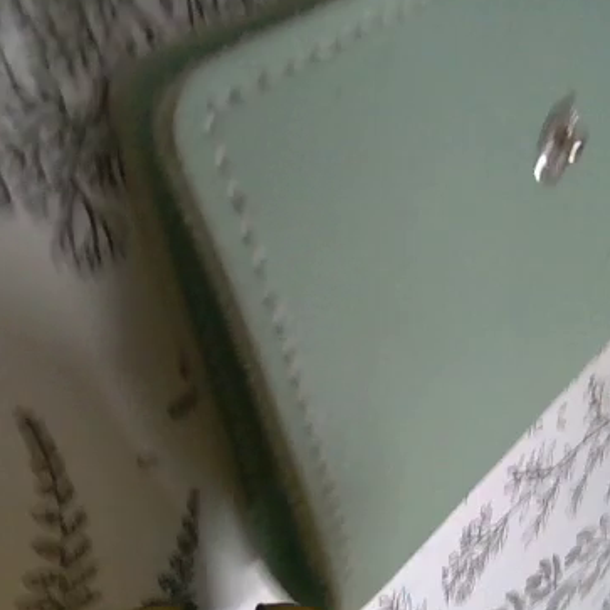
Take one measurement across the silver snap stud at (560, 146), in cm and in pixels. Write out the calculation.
Actual size ≈ 1.1 cm
Opposite edges: (551, 184), (573, 93)
Size in pixels = √((573 − 551)² + (184 − 93)²) = 94 px
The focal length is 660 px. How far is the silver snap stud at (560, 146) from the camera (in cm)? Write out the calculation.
Distance from the camera = focal length × actual size ÷ size in pixels = 660 × 1.1 ÷ 94 = 7.7 cm
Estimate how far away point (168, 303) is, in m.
0.08
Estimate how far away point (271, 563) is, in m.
0.10
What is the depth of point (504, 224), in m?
0.08
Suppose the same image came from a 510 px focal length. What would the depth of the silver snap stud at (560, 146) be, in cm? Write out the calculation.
Distance from the camera = focal length × actual size ÷ size in pixels = 510 × 1.1 ÷ 94 = 6.0 cm
